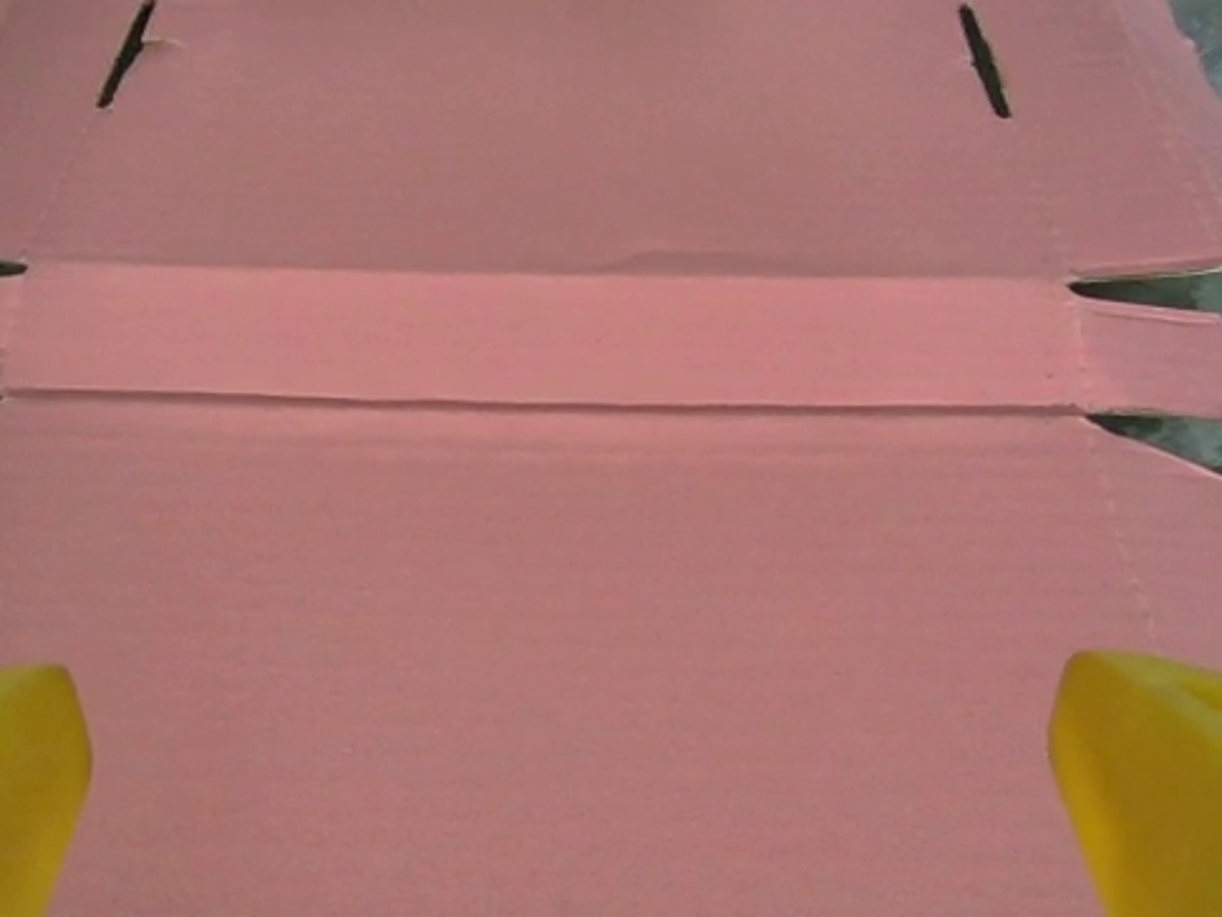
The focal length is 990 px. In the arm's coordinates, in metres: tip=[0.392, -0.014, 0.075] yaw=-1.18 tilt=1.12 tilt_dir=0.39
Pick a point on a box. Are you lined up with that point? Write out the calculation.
Box: at (532, 563)
Spot straight below the gripper: (571, 843)
Offset right in the picture ~ -0.005 m
Offset up in the picture ~ 0.042 m
Picture right, in the arm's axes = (cos(yaw), sin(yaw)) = (cos(-1.18), sin(-1.18)) = (0.381, -0.925)
Picture up, in the arm's axes = (-sin(yaw), cos(yaw)) = (0.925, 0.381)
Move = offset right * picture right + offset up * picture up = -0.005 * (0.381, -0.925) + 0.042 * (0.925, 0.381) = (0.037, 0.021) m
Goal = tip + move = (0.392, -0.014) + (0.037, 0.021) = (0.429, 0.007) m
Length of the move = sqrt(0.037**2 + 0.021**2) = 0.043 m
Lined up (within 0.02 m)? 0.043 >= 0.02, so no
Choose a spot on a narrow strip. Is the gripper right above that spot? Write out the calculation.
Narrow strip: at (532, 338)
Spot straight below the gripper: (571, 843)
Offset right in the picture ~ -0.006 m
Offset up in the picture ~ 0.088 m
Picture right, in the arm's axes = (cos(yaw), sin(yaw)) = (cos(-1.18), sin(-1.18)) = (0.381, -0.925)
Picture up, in the arm's axes = (-sin(yaw), cos(yaw)) = (0.925, 0.381)
Move = offset right * picture right + offset up * picture up = -0.006 * (0.381, -0.925) + 0.088 * (0.925, 0.381) = (0.079, 0.039) m
Goal = tip + move = (0.392, -0.014) + (0.079, 0.039) = (0.471, 0.025) m
Length of the move = sqrt(0.079**2 + 0.039**2) = 0.088 m
Lined up (within 0.02 m)? 0.088 >= 0.02, so no
